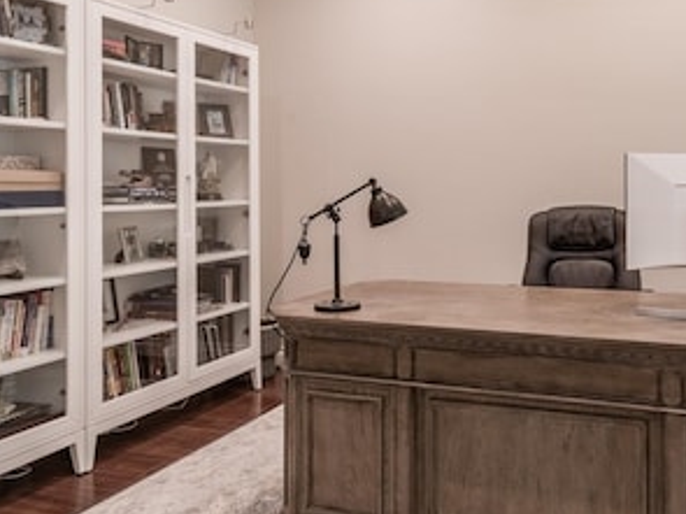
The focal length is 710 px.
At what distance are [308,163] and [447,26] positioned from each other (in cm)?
127

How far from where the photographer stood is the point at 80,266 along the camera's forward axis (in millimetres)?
3319

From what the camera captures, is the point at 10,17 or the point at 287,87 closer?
the point at 10,17

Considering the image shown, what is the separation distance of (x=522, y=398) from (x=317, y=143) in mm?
2871

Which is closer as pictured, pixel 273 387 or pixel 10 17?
pixel 10 17

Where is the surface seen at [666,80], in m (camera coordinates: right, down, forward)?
(1.73, -0.94, 3.51)

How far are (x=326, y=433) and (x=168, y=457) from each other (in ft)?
4.47

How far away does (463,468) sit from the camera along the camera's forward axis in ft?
7.21

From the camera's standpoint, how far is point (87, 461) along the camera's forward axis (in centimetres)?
339

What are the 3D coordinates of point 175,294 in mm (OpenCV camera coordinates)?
(-803, 164, 3861)

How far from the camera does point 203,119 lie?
4.03 m

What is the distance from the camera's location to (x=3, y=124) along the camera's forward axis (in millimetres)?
3013

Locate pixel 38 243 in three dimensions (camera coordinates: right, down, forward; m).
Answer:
(-1.23, -0.08, 3.28)

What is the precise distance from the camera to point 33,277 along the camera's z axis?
326cm

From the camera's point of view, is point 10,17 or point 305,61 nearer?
point 10,17

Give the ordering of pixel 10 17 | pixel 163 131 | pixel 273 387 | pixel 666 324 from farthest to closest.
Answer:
pixel 273 387, pixel 163 131, pixel 10 17, pixel 666 324

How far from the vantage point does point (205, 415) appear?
404 centimetres

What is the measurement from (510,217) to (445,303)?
177 centimetres

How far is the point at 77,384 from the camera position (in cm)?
335

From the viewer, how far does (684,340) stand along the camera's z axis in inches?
69.9

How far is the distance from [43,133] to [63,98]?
171 mm

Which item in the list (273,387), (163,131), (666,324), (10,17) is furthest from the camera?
(273,387)

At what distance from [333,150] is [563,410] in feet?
9.39
